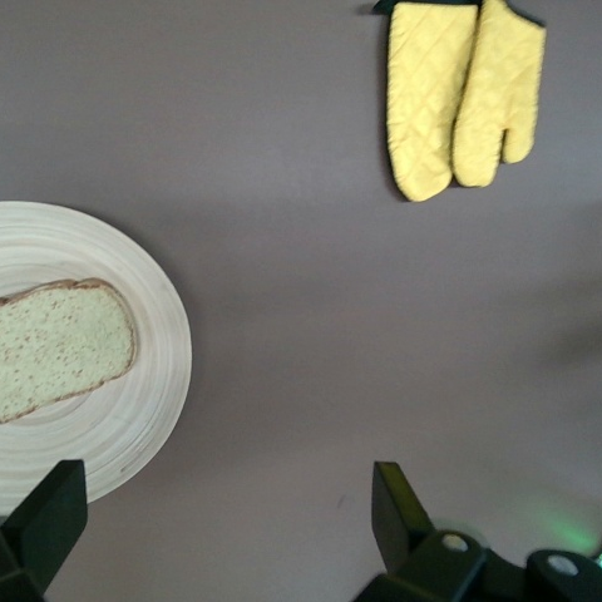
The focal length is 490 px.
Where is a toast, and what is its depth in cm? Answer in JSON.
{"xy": [47, 348], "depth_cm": 45.3}
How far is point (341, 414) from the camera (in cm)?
64.2
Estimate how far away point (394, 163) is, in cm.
58.7
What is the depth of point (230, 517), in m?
0.603
